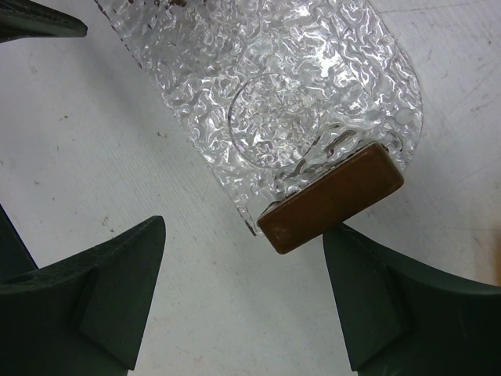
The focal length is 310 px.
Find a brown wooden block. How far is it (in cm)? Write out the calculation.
Pixel: (368, 176)
Opposite edges: (268, 239), (391, 161)
Apparent size = √((391 − 268)² + (239 − 161)²) = 146 px
Actual size ≈ 5.6 cm
Depth = focal length × actual size ÷ apparent size = 310 × 5.6 ÷ 146 = 11.9 cm
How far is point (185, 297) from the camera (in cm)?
25.9
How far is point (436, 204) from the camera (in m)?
0.18
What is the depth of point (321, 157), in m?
0.19
